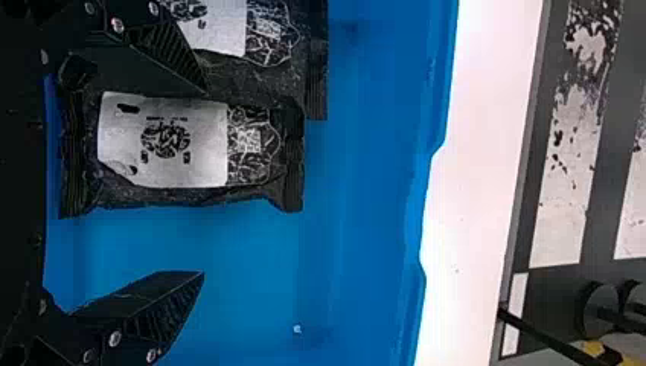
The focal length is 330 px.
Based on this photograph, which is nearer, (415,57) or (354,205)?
(415,57)

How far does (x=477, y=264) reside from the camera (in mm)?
342

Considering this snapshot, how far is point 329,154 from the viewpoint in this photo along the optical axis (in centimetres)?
25.6

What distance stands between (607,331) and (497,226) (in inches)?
89.37

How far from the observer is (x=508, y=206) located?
13.79 inches

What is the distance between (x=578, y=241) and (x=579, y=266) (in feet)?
0.48

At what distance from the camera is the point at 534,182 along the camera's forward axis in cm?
151.0

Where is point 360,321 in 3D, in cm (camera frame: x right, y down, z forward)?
(2.8, 10.5, 24.8)

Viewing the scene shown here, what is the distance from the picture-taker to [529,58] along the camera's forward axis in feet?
1.10

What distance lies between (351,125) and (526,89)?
213mm

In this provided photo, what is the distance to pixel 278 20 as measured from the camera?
0.18 m

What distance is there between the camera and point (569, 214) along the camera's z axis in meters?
1.65

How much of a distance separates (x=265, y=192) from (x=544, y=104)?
167.9 centimetres

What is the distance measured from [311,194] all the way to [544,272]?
182.4cm

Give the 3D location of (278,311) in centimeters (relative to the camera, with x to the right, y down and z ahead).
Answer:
(-3.6, 10.2, 25.8)

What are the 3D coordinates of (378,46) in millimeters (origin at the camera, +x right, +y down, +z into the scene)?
(40, -97, 237)

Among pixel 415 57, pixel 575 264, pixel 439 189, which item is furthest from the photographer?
pixel 575 264

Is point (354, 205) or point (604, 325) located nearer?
point (354, 205)

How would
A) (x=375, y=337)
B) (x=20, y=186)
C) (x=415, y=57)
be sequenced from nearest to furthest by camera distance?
(x=20, y=186) < (x=415, y=57) < (x=375, y=337)

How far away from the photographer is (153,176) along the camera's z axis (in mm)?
177

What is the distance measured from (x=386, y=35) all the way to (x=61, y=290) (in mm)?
261

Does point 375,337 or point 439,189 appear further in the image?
point 439,189

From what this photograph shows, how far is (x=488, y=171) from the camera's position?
331 millimetres
